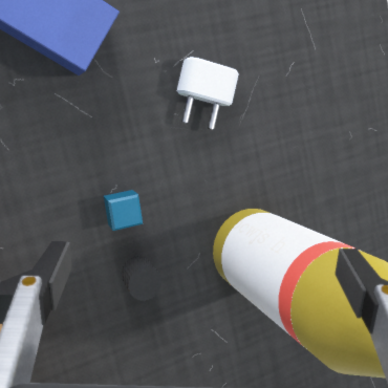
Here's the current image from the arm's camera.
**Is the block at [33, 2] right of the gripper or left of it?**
Left.

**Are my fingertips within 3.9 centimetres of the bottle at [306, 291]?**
No.

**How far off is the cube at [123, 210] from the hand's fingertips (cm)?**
10.9 centimetres.

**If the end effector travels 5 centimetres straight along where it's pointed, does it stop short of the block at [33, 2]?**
Yes.

